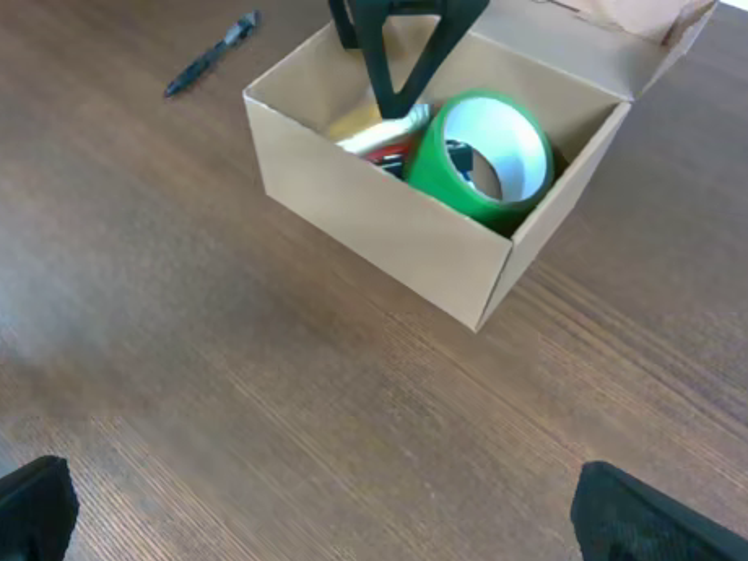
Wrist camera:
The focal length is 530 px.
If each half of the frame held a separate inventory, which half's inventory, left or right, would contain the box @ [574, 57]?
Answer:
right
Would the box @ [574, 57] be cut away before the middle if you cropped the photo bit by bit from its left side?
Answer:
no
